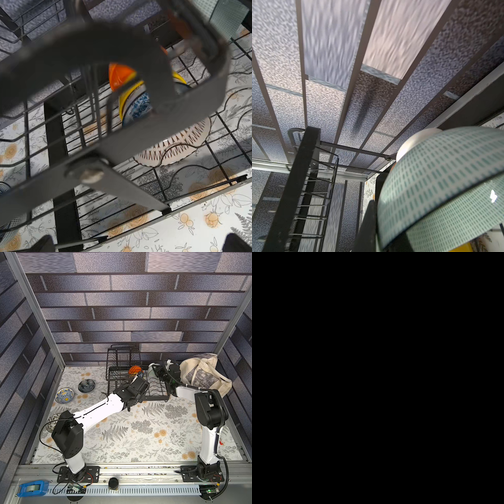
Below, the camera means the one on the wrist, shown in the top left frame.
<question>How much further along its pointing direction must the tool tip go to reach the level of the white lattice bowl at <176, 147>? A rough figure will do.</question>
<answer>18 cm</answer>
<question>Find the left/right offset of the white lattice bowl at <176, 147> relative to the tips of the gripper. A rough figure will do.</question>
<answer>Right 6 cm</answer>
